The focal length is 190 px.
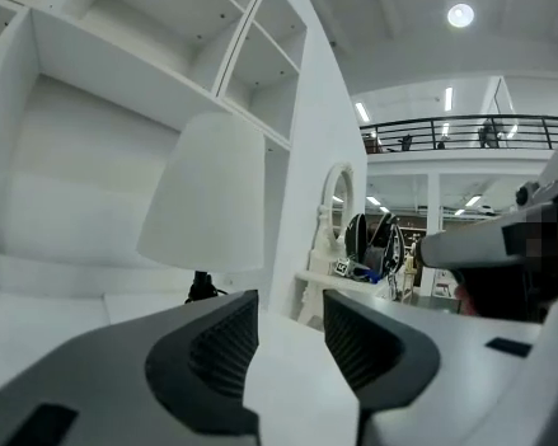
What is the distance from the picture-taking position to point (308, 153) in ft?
3.90

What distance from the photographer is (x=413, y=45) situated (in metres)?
3.03

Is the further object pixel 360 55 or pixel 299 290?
pixel 360 55

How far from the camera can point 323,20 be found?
10.463 feet

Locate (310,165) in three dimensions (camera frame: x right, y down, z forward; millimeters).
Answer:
(212, -383, 1234)

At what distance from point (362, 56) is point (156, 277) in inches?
253.90

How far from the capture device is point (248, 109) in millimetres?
720

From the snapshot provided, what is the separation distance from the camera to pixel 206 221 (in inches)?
7.63

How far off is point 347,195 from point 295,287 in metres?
1.01

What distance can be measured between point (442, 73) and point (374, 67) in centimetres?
190.9

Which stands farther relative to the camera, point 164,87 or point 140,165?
point 140,165

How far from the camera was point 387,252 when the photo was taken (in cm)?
117.6

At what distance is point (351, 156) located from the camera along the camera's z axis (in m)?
1.90

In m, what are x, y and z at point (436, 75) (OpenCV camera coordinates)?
(4.118, -3.738, 3.151)

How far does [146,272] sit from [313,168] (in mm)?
1107

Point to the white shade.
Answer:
[206, 197]

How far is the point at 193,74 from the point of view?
1.536 feet

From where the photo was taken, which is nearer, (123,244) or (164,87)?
(164,87)
